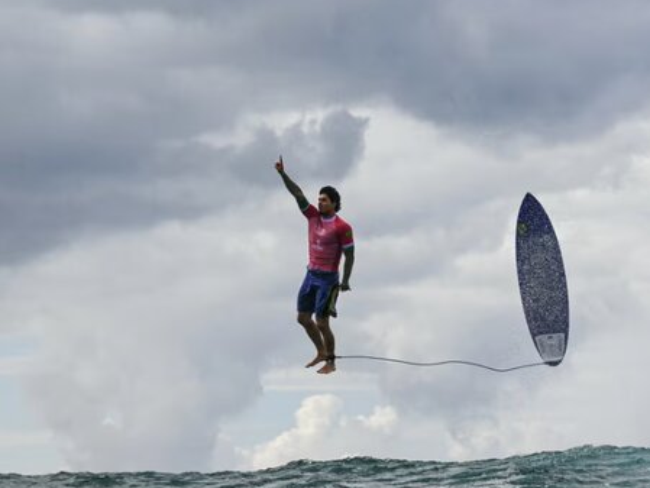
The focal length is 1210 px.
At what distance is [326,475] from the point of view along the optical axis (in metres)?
24.4

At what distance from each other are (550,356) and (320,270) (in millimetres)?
6395

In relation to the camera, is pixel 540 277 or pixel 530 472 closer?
pixel 530 472

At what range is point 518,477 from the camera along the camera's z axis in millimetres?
22839

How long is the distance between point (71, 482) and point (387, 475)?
648cm

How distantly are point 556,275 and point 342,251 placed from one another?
20.0 ft

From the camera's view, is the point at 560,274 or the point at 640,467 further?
the point at 560,274

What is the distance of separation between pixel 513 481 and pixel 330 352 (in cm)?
494

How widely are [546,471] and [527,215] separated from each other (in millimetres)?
7073

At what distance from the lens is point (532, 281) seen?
28.1m

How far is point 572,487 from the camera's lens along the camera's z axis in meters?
21.7

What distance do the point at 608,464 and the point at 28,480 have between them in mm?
12250

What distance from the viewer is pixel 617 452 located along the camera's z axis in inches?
1009

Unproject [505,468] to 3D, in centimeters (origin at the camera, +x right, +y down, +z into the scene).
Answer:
(364, 451, 2431)

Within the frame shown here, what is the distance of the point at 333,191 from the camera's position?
2443 cm

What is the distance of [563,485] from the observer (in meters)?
21.9

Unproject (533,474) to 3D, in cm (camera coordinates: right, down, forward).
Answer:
(399, 441, 2316)

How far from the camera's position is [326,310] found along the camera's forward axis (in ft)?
82.0

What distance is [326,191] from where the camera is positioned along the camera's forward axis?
2439 centimetres

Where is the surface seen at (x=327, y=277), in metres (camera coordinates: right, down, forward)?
(0.06, 0.68, 24.87)
